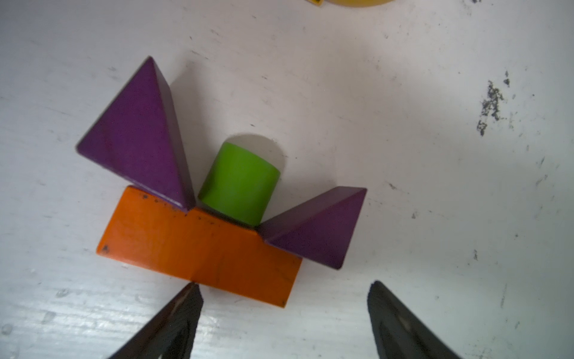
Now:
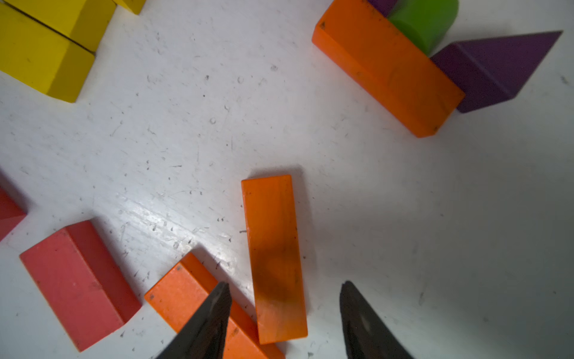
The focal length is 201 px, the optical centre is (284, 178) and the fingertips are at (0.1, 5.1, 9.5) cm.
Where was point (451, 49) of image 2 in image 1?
[278, 230]
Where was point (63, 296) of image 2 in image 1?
out of view
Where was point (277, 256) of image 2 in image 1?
out of view
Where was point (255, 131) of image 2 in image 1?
out of view
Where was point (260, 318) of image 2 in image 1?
out of view
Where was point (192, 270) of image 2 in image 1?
out of view
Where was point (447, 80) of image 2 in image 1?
[283, 249]
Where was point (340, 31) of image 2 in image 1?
[135, 247]
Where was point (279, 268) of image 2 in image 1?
out of view
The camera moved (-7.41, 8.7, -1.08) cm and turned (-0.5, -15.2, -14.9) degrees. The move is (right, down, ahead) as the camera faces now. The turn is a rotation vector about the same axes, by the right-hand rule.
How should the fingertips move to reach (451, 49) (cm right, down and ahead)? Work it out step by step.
In image 1: (278, 230)
Lens distortion: small
With the camera's turn undone = (278, 230) rotated by (0.5, 15.2, 14.9) degrees = (318, 233)
Disparity in y = 233 − 49 = 184 px
Pixels from centre = 233 − 178 = 55 px
Depth = (focal length × move down − pixels from centre × move ahead) / disparity = (201 × 8.7 − 55 × (-1.08)) / 184 = (1748.7 − (-59.4)) / 184 = 1808.1 / 184 = 9.8 cm
Right of the camera ≈ 8.2 cm
Down from the camera ≈ -5.9 cm
From the fingertips = (right, down, depth) − fingertips = (8.2, -5.9, 9.8) − (0.1, 5.1, 9.5) = (8.1, -11.0, 0.3) cm
Between the fingers? no
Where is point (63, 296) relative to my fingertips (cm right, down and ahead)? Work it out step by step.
In image 1: out of view, so can't triangulate
Estimated depth ≈ 11.1 cm
Right of the camera ≈ -12.3 cm
Down from the camera ≈ 6.1 cm
From the fingertips = (right, down, depth) − fingertips = (-12.3, 6.1, 11.1) − (0.1, 5.1, 9.5) = (-12.4, 1.0, 1.6) cm
Between the fingers? no
